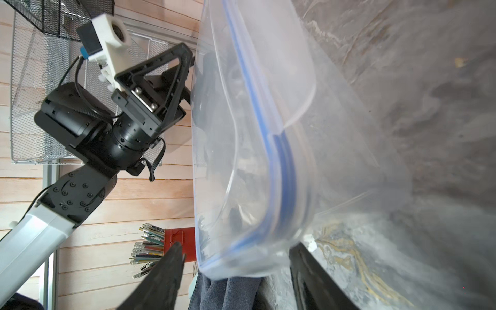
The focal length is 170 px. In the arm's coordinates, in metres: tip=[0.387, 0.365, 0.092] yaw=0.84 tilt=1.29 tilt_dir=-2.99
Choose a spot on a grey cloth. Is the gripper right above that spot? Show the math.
Grey cloth: pixel (228, 294)
Where the gripper would land: (341, 238)
Error right in the picture ≈ -0.116 m
Error up in the picture ≈ -0.079 m
Picture right, in the arm's axes = (cos(yaw), sin(yaw)) = (cos(0.84), sin(0.84)) = (0.667, 0.745)
Picture up, in the arm's axes = (-sin(yaw), cos(yaw)) = (-0.745, 0.667)
Move = error right × picture right + error up × picture up = -0.116 × (0.667, 0.745) + (-0.079) × (-0.745, 0.667) = (-0.019, -0.139) m
Target = tip + move = (0.387, 0.365) + (-0.019, -0.139) = (0.368, 0.226) m
Distance to move = √((-0.019)² + (-0.139)²) = 0.140 m
Lined up (within 0.02 m)? 0.140 ≥ 0.02, so no
